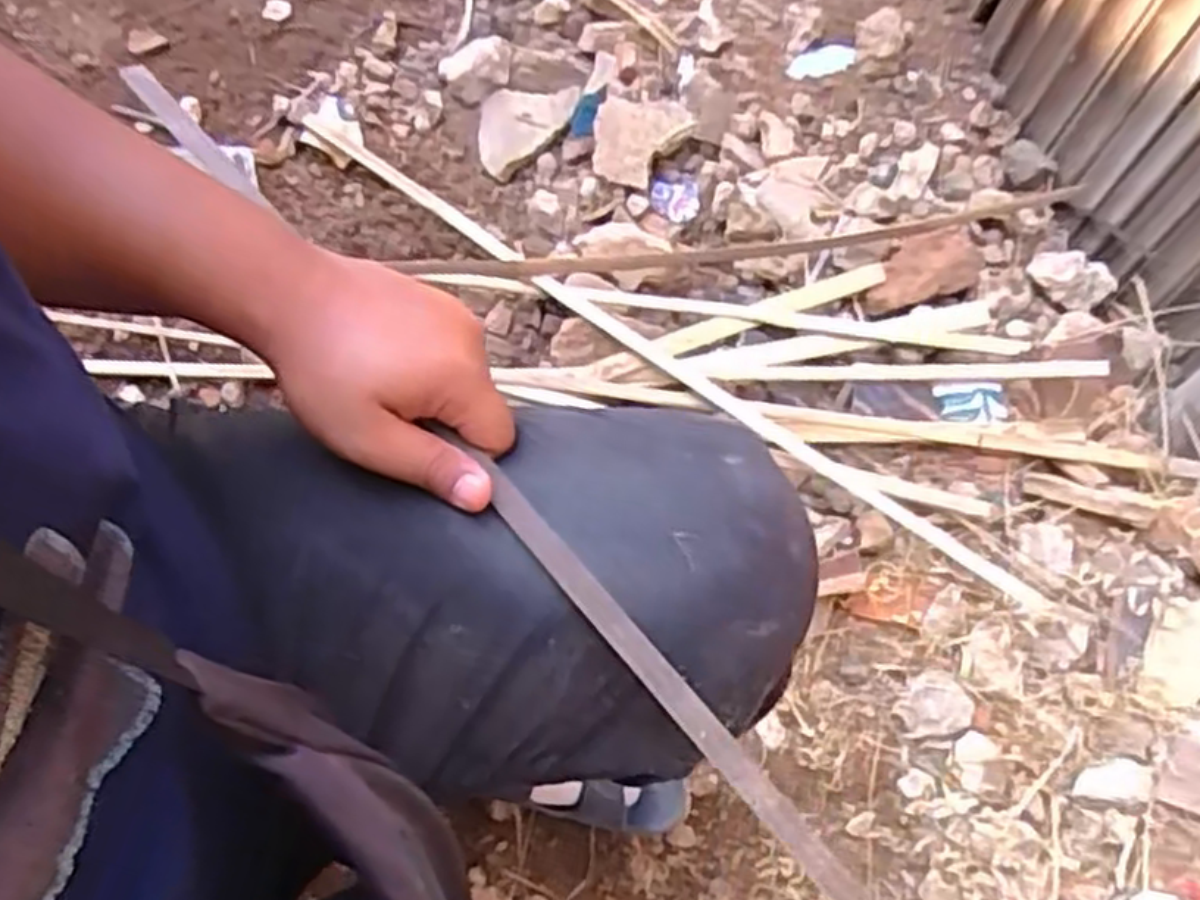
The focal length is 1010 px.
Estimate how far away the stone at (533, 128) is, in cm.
102.0
